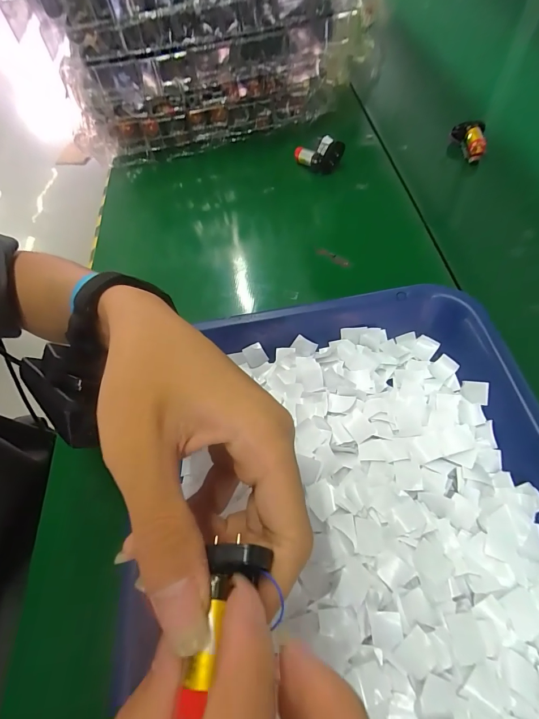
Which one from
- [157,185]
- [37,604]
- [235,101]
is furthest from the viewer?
[157,185]

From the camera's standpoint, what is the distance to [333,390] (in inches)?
9.76

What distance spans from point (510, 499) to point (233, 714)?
0.615 feet

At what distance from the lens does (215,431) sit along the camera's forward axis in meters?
0.125

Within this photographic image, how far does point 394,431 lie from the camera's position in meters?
0.223

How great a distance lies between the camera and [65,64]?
1.151 feet

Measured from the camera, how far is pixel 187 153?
0.441 metres

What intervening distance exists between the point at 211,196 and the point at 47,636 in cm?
47.0

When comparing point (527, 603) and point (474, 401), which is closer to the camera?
point (527, 603)

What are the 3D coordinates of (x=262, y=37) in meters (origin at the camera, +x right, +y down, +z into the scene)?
(-0.007, -0.331, 0.354)

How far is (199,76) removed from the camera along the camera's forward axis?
37.1 cm

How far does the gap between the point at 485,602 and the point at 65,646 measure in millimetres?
237

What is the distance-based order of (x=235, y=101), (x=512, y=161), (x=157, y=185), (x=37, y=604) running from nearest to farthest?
(x=37, y=604)
(x=235, y=101)
(x=157, y=185)
(x=512, y=161)

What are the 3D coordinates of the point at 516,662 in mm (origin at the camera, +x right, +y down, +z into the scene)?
(117, 144, 164)

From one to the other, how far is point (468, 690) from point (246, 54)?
53.6 centimetres

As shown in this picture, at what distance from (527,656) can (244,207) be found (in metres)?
0.502

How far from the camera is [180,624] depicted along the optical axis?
0.099m

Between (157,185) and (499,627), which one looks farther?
(157,185)

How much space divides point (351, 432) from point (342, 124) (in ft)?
1.296

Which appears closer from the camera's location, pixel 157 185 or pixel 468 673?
pixel 468 673

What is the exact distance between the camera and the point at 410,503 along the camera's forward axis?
20.1cm

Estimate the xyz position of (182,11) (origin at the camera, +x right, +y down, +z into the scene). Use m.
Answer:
(-0.082, -0.329, 0.325)

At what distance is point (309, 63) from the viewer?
0.371 metres
